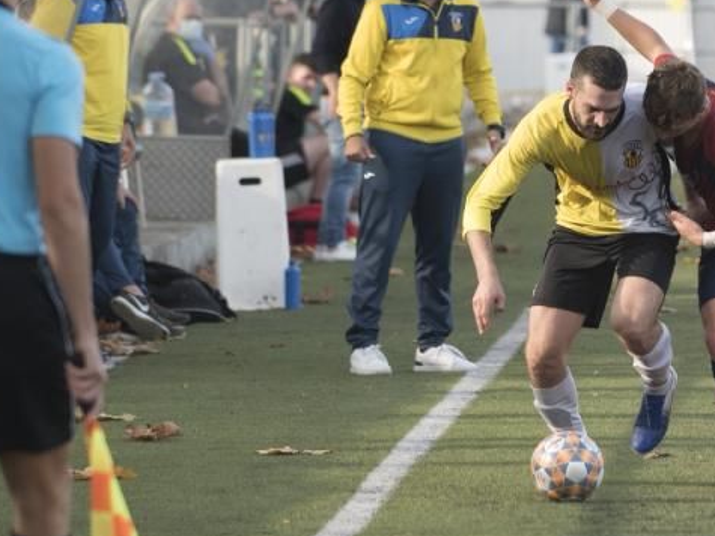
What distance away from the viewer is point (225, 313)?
26784 mm

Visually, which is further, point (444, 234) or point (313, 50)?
point (313, 50)

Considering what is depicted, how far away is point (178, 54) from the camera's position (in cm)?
3577

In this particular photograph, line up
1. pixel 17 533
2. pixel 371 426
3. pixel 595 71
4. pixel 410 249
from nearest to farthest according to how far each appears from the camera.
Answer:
pixel 17 533 < pixel 595 71 < pixel 371 426 < pixel 410 249

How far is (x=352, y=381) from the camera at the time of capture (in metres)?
22.1

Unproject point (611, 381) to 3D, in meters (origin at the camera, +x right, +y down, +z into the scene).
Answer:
(1.13, 0.51, 21.84)

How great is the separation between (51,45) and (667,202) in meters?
6.59

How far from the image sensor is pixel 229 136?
35.2 meters

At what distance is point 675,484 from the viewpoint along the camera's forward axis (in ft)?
55.6

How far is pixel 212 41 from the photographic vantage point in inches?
1457

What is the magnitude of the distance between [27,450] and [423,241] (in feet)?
39.1

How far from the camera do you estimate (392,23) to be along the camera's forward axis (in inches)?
891

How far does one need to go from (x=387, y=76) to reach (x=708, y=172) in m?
6.30

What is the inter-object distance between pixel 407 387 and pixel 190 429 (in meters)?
2.26

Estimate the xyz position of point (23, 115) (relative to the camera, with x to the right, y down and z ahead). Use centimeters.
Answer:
(-71, -33, 1050)

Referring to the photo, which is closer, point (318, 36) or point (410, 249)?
point (318, 36)

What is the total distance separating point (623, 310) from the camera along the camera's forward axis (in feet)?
55.4

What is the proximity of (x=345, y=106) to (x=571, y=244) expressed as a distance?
5.64 m

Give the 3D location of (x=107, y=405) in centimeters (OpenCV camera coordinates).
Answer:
(-105, 58, 2068)

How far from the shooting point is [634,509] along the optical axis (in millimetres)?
16053

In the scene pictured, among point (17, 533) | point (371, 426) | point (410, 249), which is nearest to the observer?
point (17, 533)

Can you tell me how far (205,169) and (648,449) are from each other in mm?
17219

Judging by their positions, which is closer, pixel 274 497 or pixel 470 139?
pixel 274 497
